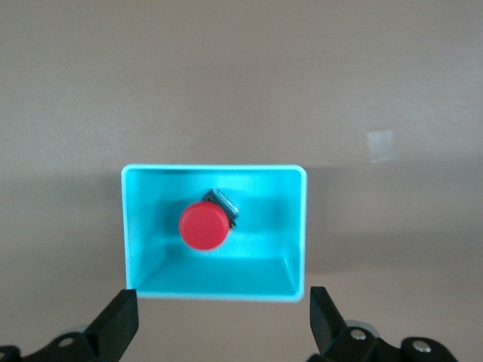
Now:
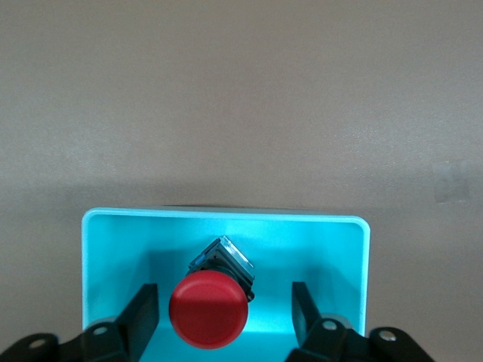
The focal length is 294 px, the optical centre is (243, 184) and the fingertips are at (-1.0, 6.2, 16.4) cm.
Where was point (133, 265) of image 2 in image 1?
[153, 207]
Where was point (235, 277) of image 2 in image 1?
[221, 209]
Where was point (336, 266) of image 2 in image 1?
[290, 204]
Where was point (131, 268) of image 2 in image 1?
[152, 209]
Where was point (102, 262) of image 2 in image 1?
[134, 201]
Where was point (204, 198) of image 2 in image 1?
[201, 161]
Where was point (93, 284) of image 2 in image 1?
[130, 211]
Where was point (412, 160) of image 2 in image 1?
[352, 130]
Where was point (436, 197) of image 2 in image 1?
[369, 157]
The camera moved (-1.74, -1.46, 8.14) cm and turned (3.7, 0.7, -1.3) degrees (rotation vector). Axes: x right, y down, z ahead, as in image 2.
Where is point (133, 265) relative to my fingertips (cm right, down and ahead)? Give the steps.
Match in image 1: (153, 207)
Lens distortion: small
With the camera's turn undone = (153, 207) rotated by (-3.7, -0.7, 1.3) degrees = (148, 224)
Shift in y = 224 − 265 = -41 px
Pixels from centre = 224 − 184 = 40 px
Depth = (focal length × move down − pixels from centre × move ahead) / shift = (294 × (-1.46) − 40 × 8.14) / (-41) = (-429.24 − 325.6) / (-41) = -754.84 / (-41) = 18.4 cm
Right of the camera = (x − centre x) × depth / focal length = (133 − 243) × 18.4 / 294 = -6.9 cm
Down from the camera = (y − centre y) × depth / focal length = (265 − 184) × 18.4 / 294 = 5.1 cm
Offset = (right, down, depth) − fingertips = (-6.9, 5.1, 18.4) − (-1.0, 6.2, 16.4) = (-5.9, -1.1, 2.0) cm
Between the fingers? no
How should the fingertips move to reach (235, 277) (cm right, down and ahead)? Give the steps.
Match in image 1: (221, 209)
Lens distortion: small
With the camera's turn undone = (221, 209) rotated by (-3.7, -0.7, 1.3) degrees = (216, 228)
Shift in y = 228 − 277 = -49 px
Pixels from centre = 228 − 184 = 44 px
Depth = (focal length × move down − pixels from centre × move ahead) / shift = (294 × (-1.46) − 44 × 8.14) / (-49) = (-429.24 − 358.16) / (-49) = -787.4 / (-49) = 16.1 cm
Right of the camera = (x − centre x) × depth / focal length = (235 − 243) × 16.1 / 294 = -0.4 cm
Down from the camera = (y − centre y) × depth / focal length = (277 − 184) × 16.1 / 294 = 5.1 cm
Offset = (right, down, depth) − fingertips = (-0.4, 5.1, 16.1) − (-1.0, 6.2, 16.4) = (0.6, -1.1, -0.3) cm
Between the fingers? maybe
